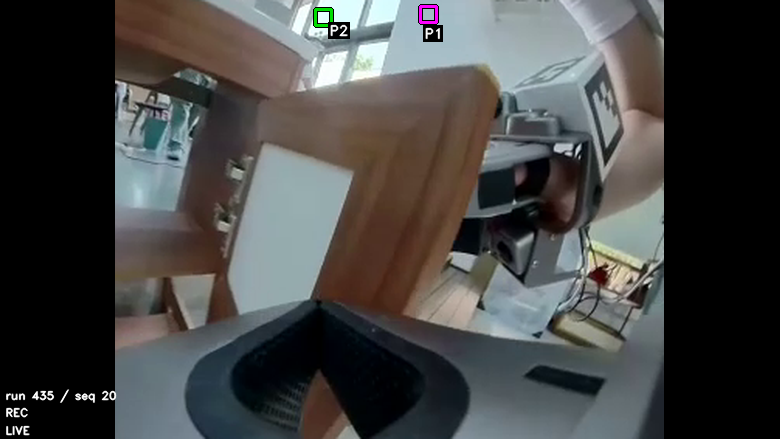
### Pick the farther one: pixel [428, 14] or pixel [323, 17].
pixel [323, 17]

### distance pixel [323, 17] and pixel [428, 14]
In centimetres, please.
approx. 305 centimeters

